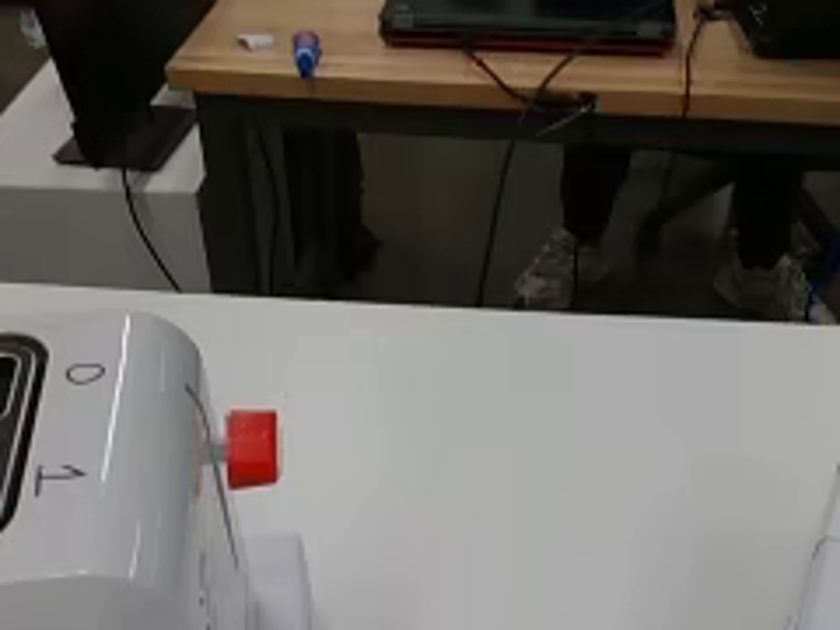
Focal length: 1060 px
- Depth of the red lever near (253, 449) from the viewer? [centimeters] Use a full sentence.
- Seen from the camera, the red lever near (253, 449) lies at a depth of 40.0 cm.
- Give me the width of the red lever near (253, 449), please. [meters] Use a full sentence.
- The red lever near (253, 449) has a width of 0.020 m.
